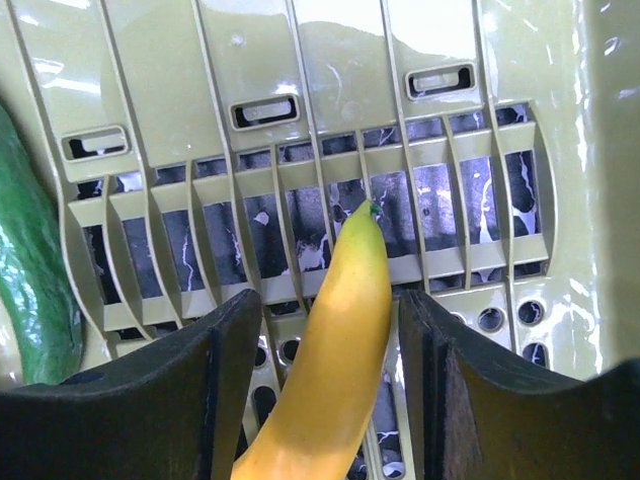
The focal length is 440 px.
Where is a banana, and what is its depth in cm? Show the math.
Location: (300, 455)
Endpoints: (301, 344), (379, 379)
Size in the image = sqrt((379 - 301)^2 + (379 - 344)^2) = 85 px
Physical size ≈ 2.8 cm
Distance = focal length * physical size / size in the image = 440 * 2.8 / 85 = 14.5 cm
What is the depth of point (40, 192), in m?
0.154
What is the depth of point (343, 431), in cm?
14.0
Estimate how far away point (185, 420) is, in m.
0.079
